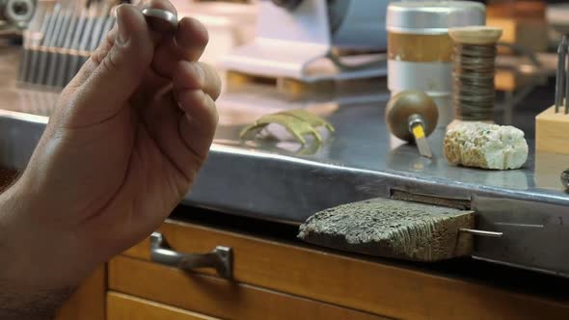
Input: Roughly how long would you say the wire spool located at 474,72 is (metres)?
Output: 0.08 m
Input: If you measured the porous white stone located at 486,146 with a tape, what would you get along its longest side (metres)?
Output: 0.06 m
